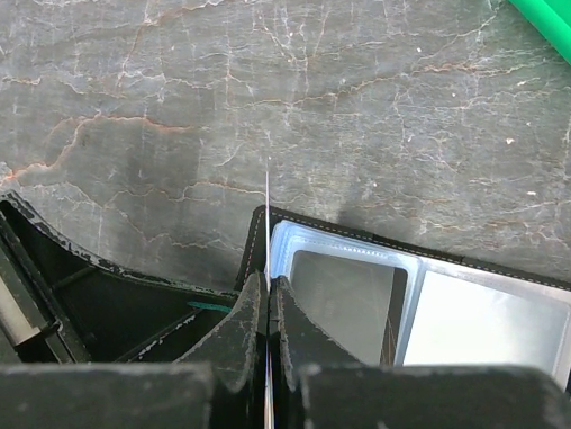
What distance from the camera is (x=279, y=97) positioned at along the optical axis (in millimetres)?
244

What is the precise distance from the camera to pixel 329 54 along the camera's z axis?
23.8 cm

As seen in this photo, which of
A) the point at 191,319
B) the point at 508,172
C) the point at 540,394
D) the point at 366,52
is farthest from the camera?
the point at 366,52

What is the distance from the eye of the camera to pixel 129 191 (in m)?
0.27

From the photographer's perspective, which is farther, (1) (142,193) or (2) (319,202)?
(1) (142,193)

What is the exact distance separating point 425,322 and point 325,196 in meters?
0.08

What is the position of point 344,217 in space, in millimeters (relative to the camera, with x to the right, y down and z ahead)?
(30, 2, 225)

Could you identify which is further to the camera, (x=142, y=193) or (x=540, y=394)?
(x=142, y=193)

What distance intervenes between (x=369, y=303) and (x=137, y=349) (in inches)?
4.28

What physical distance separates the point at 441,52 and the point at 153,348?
0.630 feet

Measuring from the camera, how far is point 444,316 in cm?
20.5

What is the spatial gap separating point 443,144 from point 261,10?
0.418 feet

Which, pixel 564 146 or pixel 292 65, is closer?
pixel 564 146

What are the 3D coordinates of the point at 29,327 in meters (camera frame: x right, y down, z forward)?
(-0.084, 0.037, 0.140)

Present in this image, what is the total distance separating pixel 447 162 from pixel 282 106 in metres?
0.09

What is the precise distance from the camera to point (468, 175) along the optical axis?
0.21 metres

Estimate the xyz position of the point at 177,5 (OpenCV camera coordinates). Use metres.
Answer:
(-0.066, -0.127, 0.271)

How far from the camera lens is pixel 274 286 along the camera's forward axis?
0.440 ft

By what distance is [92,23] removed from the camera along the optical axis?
0.29 meters

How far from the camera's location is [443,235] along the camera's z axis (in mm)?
210

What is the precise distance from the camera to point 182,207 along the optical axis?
0.831 feet

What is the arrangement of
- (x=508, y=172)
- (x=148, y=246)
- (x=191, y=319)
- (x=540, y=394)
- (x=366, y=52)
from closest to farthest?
(x=540, y=394) → (x=191, y=319) → (x=508, y=172) → (x=366, y=52) → (x=148, y=246)

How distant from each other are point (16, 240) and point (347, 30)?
0.612ft
